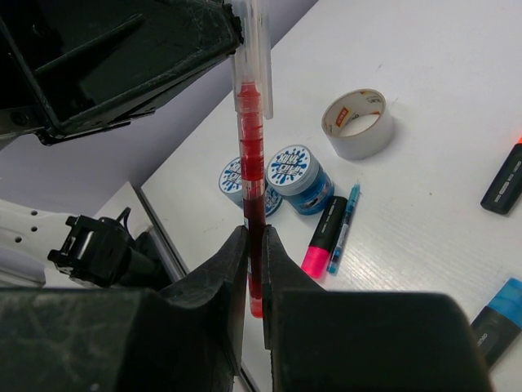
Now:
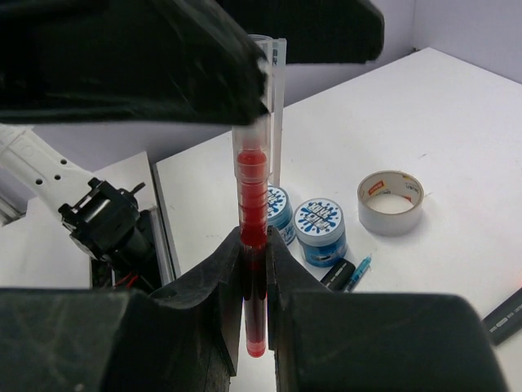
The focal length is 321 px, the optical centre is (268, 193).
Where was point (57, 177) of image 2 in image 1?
[34, 229]
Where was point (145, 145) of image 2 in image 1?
[126, 175]
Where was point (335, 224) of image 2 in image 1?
[306, 164]
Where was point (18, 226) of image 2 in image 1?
hidden
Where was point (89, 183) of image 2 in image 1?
[67, 223]
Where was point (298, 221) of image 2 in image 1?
[271, 178]
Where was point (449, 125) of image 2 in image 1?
[395, 26]
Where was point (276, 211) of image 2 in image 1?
hidden
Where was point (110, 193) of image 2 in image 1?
[91, 225]
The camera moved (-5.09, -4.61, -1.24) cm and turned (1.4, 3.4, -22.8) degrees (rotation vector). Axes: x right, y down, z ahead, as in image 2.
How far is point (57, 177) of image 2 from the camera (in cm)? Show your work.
In image 1: (34, 229)
Lens distortion: small
With the camera's turn undone = (34, 229) rotated by (-1.4, -3.4, 22.8) degrees = (7, 137)
Shift in x = 7 - 57 = -50 px
Pixels from centre = 7 - 268 = -261 px
Depth = (focal length * move right - pixels from centre * move ahead) / shift = (321 * (-5.09) - (-261) * (-1.24)) / (-50) = (-1633.89 - 323.64) / (-50) = -1957.53 / (-50) = 39.2 cm
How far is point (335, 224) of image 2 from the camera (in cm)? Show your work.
In image 1: (306, 164)
Lens distortion: small
With the camera's turn undone = (306, 164) rotated by (-1.4, -3.4, 22.8) degrees = (294, 185)
Shift in x = 294 - 335 = -41 px
Pixels from centre = 294 - 268 = 26 px
Depth = (focal length * move right - pixels from centre * move ahead) / shift = (321 * (-5.09) - 26 * (-1.24)) / (-41) = (-1633.89 - (-32.24)) / (-41) = -1601.65 / (-41) = 39.1 cm
